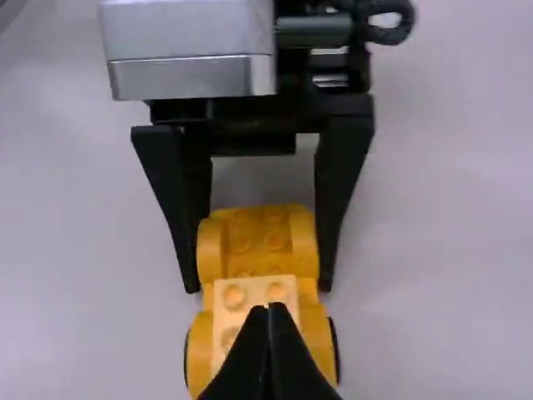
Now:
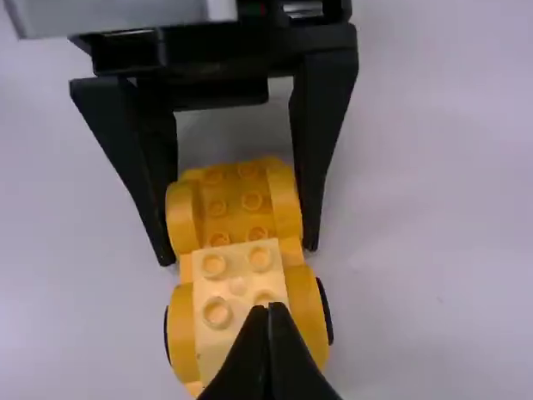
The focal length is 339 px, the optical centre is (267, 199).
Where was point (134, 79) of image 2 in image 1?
[183, 128]
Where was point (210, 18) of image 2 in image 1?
[253, 92]
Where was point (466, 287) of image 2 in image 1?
[478, 343]
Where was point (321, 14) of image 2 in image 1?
[345, 84]
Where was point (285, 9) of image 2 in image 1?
[315, 79]
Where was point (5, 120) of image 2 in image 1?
[67, 154]
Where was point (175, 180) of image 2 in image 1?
[207, 217]
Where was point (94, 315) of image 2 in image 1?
[121, 334]
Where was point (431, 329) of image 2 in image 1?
[441, 381]
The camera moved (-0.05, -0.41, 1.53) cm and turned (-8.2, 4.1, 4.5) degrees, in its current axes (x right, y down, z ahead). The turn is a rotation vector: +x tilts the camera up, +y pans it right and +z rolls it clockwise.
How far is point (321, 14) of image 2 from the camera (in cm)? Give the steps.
In image 1: (345, 84)
Lens distortion: small
Corrected for the turn = (345, 84) rotated by (8.2, -4.1, -4.5) degrees = (312, 23)
Parallax in x = 312 - 321 = -9 px, too small to triangulate
Depth by eye: about 12.3 cm
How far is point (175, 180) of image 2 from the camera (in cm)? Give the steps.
In image 1: (207, 217)
Lens distortion: small
Corrected for the turn = (207, 217) rotated by (8.2, -4.1, -4.5) degrees = (181, 174)
Parallax in x = 181 - 175 = 6 px, too small to triangulate
Depth by eye: about 16.4 cm
